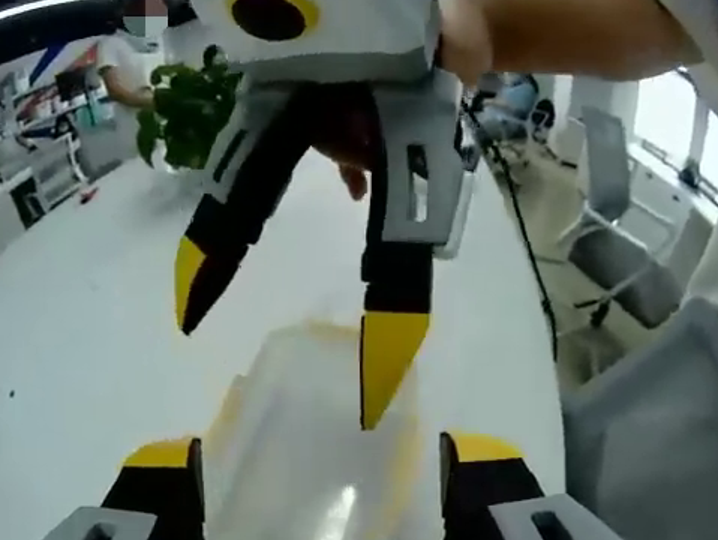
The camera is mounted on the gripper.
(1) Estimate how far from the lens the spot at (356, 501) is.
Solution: roughly 185 millimeters
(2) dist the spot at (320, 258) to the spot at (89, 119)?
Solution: roughly 3834 millimeters
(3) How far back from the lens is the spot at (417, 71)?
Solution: roughly 90 millimeters
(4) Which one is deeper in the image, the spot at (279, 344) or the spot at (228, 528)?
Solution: the spot at (279, 344)
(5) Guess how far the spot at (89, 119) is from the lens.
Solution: roughly 2278 millimeters
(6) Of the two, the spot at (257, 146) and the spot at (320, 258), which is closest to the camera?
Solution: the spot at (257, 146)
